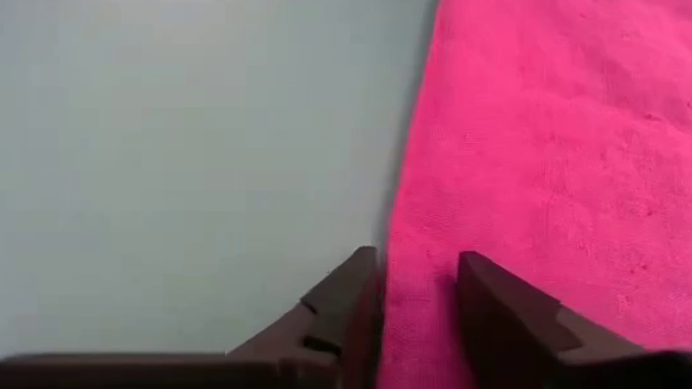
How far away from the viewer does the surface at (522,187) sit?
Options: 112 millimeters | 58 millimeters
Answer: 112 millimeters
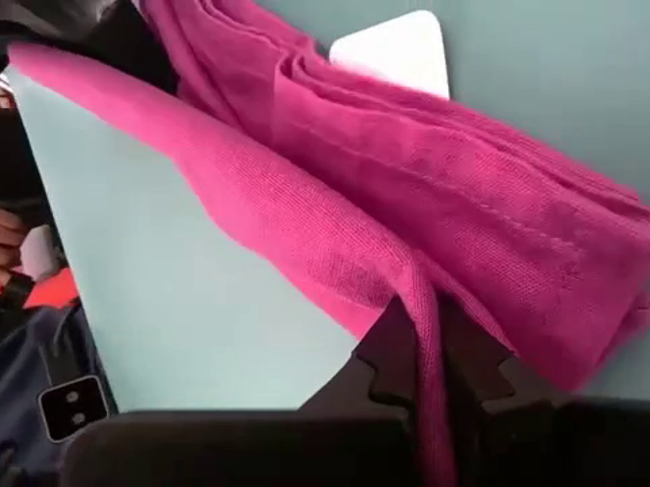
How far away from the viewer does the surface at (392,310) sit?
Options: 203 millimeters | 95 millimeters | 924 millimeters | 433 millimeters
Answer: 95 millimeters
